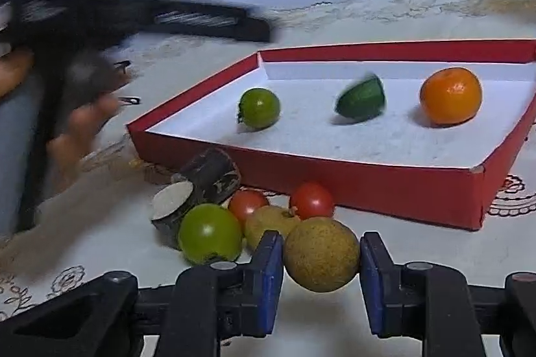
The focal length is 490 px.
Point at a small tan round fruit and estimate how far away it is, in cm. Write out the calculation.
Location: (320, 255)
Edges: (321, 217), (321, 291)
Size in the image = 291 - 217 = 74 px
Physical size ≈ 2.1 cm
Depth = focal length * physical size / size in the image = 490 * 2.1 / 74 = 13.9 cm
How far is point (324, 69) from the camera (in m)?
0.480
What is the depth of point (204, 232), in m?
0.240
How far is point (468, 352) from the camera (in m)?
0.064
